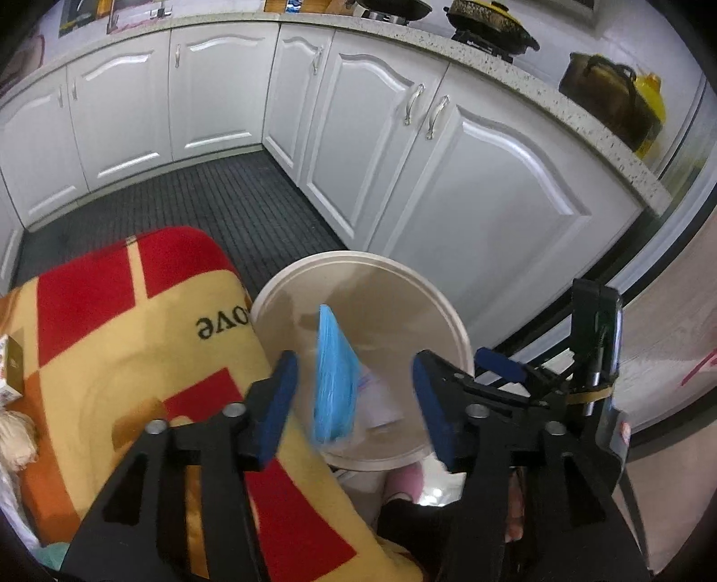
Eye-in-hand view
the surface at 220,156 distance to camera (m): 1.14
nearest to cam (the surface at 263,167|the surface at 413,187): surface at 413,187
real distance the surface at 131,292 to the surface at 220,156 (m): 1.28
